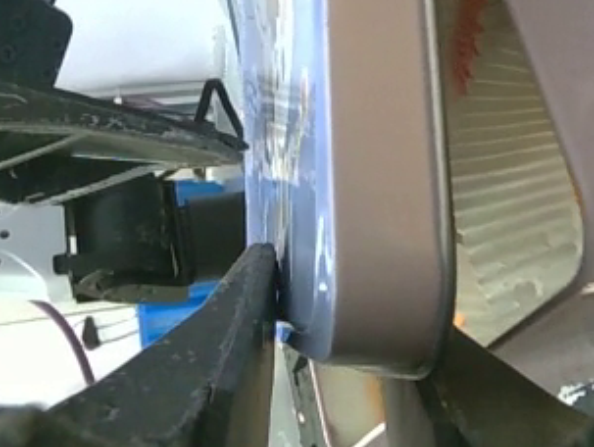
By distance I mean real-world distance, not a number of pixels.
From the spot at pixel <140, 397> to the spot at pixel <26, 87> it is 11.3 cm.
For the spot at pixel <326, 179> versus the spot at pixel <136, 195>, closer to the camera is the spot at pixel <326, 179>.
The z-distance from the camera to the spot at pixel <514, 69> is 16.1 cm.
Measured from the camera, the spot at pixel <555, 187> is 16.9 cm away.
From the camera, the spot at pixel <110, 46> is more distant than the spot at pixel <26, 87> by 66.0 cm.
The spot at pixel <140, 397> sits 8.2 cm from the camera.
